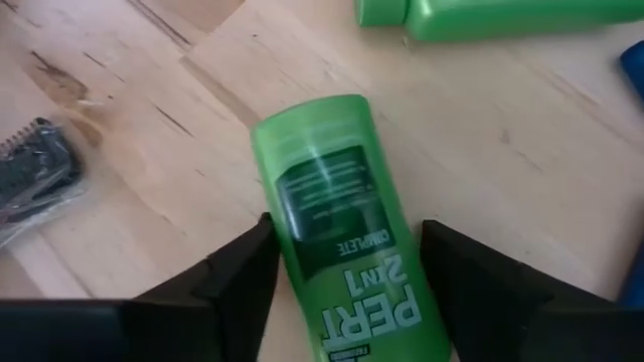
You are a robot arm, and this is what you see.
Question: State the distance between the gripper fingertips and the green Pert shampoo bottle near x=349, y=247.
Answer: 3.1 centimeters

